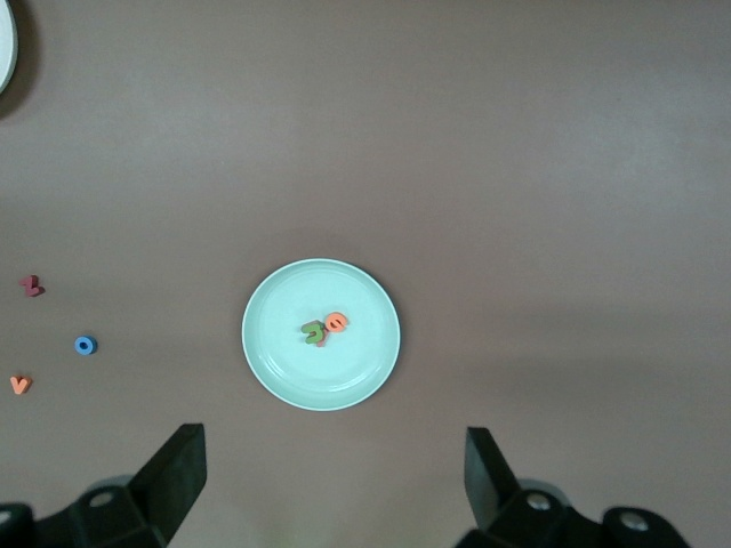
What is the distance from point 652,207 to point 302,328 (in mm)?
459

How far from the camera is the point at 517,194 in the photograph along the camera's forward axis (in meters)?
0.537

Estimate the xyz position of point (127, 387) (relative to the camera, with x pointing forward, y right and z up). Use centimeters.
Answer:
(60.5, -33.2, -15.4)

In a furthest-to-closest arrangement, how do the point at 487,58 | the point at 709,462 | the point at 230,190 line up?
the point at 709,462 → the point at 230,190 → the point at 487,58

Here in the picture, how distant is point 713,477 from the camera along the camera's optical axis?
0.590m

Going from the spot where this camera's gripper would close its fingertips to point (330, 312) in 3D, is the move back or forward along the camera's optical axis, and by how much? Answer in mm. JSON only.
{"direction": "forward", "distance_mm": 405}

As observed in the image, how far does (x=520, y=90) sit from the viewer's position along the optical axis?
1.693ft

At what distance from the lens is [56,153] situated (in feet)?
1.810

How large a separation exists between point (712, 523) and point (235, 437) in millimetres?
663

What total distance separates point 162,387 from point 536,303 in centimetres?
51.1

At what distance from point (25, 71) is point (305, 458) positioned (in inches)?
23.92

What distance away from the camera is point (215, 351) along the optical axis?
590 millimetres

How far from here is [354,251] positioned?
0.558 metres

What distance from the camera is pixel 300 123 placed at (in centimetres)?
53.3

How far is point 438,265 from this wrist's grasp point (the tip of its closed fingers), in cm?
41.1

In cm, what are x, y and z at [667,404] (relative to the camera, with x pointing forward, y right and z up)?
(57.5, 39.3, -17.0)

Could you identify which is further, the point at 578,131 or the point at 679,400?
the point at 679,400

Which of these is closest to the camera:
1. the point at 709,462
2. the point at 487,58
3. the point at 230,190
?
the point at 487,58

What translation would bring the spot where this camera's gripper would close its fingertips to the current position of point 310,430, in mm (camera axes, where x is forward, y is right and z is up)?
(440, -69, -153)

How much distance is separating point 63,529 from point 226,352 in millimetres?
507

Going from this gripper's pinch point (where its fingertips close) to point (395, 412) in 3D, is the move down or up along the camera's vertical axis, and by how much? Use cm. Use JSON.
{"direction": "down", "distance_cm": 12.4}

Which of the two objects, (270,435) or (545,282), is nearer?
(545,282)

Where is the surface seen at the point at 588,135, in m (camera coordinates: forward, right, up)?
(0.522, 0.262, 0.167)

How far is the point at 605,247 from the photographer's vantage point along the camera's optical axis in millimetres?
544

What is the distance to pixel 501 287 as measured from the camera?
558 millimetres

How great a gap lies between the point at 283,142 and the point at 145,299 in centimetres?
27.7

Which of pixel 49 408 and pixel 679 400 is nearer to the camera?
pixel 679 400
